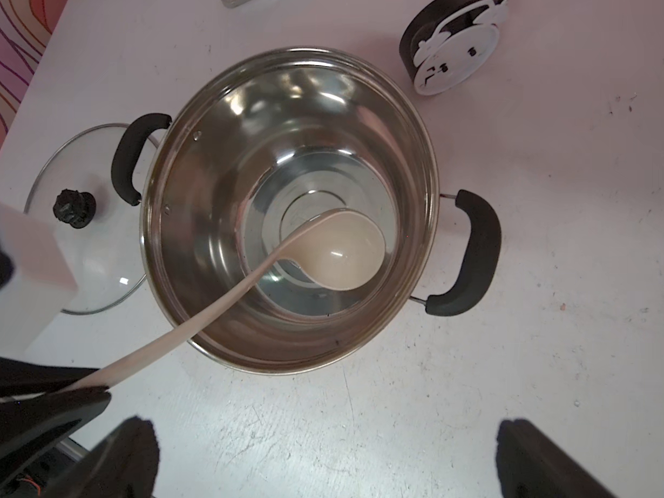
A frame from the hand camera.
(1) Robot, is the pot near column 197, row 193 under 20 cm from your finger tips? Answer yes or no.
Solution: No.
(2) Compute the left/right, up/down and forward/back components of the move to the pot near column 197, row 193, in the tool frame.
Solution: 14.6 cm to the left, then 4.7 cm down, then 29.8 cm forward.
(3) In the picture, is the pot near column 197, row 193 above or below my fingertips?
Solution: Above.
